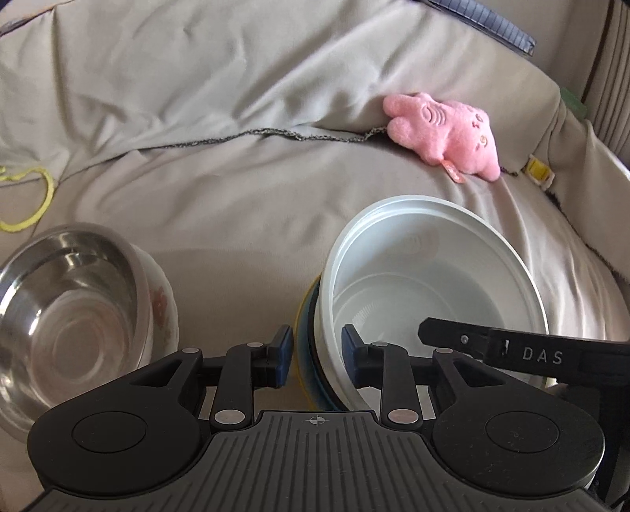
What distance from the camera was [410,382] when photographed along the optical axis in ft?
0.240

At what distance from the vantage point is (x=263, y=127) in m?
0.418

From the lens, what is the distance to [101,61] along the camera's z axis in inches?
10.75

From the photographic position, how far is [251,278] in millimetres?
261

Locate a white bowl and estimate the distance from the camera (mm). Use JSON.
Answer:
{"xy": [429, 284], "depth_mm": 178}

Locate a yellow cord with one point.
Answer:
[49, 192]

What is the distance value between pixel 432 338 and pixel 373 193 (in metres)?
0.252

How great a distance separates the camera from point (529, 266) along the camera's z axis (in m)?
0.335

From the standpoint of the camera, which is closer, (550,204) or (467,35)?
(467,35)

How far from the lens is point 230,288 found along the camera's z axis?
0.252 m

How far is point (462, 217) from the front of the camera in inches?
6.12

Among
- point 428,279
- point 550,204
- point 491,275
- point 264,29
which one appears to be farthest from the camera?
point 550,204

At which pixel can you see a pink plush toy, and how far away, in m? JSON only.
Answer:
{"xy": [445, 134], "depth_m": 0.426}

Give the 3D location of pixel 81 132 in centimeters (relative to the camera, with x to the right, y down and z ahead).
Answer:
(-40.4, -21.9, 35.0)

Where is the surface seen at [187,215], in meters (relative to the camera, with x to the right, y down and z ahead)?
(-0.138, -0.048, 0.293)

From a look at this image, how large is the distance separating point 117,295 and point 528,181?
0.791m

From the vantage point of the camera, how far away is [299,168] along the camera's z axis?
37.5 cm

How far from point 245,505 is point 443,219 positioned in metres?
0.163

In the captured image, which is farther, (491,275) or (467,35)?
(467,35)

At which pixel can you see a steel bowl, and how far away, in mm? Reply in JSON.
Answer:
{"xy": [67, 311], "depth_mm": 184}

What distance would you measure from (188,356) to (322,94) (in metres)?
0.443
